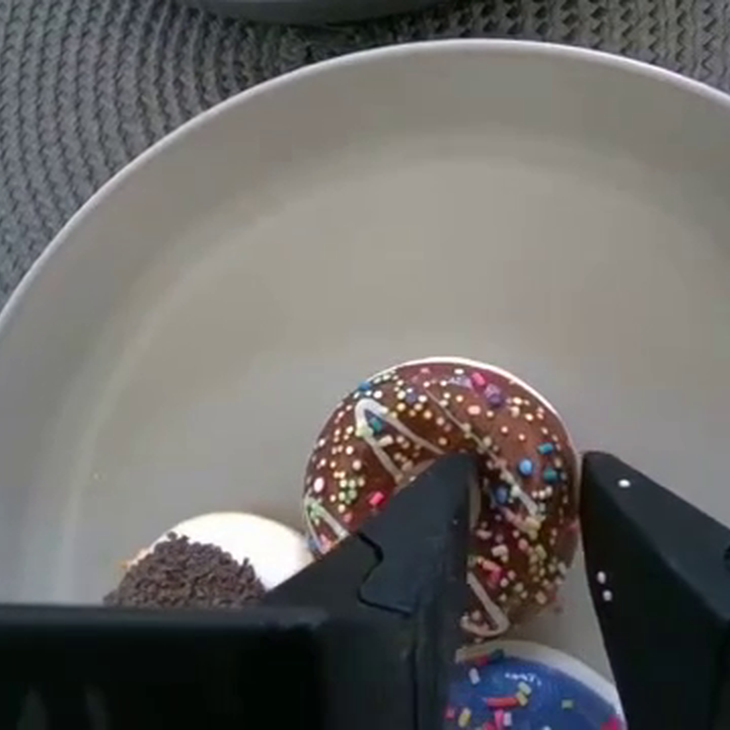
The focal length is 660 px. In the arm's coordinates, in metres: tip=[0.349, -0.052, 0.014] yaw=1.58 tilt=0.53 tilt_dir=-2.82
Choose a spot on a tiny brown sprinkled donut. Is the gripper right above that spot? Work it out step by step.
Tiny brown sprinkled donut: at (439, 406)
Going straight down, the gripper lands at: (521, 484)
Offset right in the image ≈ -0.012 m
Offset up in the image ≈ 0.012 m
Image right, in the arm's axes = (cos(yaw), sin(yaw)) = (cos(1.58), sin(1.58)) = (-0.009, 1.000)
Image up, in the arm's axes = (-sin(yaw), cos(yaw)) = (-1.000, -0.009)
Move = offset right × image right + offset up × image up = -0.012 × (-0.009, 1.000) + 0.012 × (-1.000, -0.009) = (-0.012, -0.012) m
New position = tip + move = (0.349, -0.052) + (-0.012, -0.012) = (0.337, -0.064) m
Length of the move = √((-0.012)² + (-0.012)²) = 0.017 m
Lined up (within 0.02 m)? 0.017 < 0.02, so yes
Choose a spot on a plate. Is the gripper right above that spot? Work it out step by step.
Plate: at (509, 203)
Going straight down, the gripper lands at: (521, 484)
Offset right in the image ≈ -0.002 m
Offset up in the image ≈ 0.055 m
Image right, in the arm's axes = (cos(yaw), sin(yaw)) = (cos(1.58), sin(1.58)) = (-0.009, 1.000)
Image up, in the arm's axes = (-sin(yaw), cos(yaw)) = (-1.000, -0.009)
Move = offset right × image right + offset up × image up = -0.002 × (-0.009, 1.000) + 0.055 × (-1.000, -0.009) = (-0.055, -0.002) m
New position = tip + move = (0.349, -0.052) + (-0.055, -0.002) = (0.294, -0.054) m
Length of the move = √((-0.055)² + (-0.002)²) = 0.055 m
Lined up (within 0.02 m)? 0.055 ≥ 0.02, so no
